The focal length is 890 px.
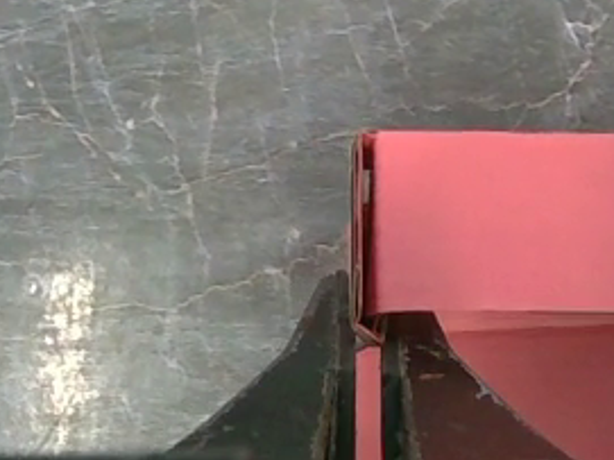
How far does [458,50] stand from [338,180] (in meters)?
0.04

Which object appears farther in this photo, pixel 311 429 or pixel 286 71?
pixel 286 71

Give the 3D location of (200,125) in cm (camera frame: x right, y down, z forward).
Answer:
(-2.2, -2.2, 18.9)

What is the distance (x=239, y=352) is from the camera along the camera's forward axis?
187 millimetres

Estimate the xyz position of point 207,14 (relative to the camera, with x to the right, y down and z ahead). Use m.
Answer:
(-0.021, -0.046, 0.191)

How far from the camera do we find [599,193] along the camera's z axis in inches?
4.32

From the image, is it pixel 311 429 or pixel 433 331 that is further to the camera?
pixel 433 331

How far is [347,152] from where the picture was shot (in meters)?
0.19

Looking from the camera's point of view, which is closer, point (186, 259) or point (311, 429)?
point (311, 429)

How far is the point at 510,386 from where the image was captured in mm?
182

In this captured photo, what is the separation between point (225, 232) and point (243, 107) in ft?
0.09

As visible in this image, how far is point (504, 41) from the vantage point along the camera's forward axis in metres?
0.19

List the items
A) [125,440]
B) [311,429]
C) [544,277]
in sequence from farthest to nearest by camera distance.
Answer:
[125,440] → [544,277] → [311,429]

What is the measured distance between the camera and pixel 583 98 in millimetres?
192

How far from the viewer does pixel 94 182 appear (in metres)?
0.19

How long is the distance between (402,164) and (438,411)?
0.110 ft

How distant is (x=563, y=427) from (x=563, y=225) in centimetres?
8.5

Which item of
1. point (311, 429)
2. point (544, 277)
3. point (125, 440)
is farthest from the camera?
point (125, 440)

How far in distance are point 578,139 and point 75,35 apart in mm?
118

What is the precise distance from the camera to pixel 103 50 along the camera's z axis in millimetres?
190

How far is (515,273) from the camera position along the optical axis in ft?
0.36

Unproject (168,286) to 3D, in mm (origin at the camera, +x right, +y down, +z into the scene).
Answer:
(-28, 11, 187)
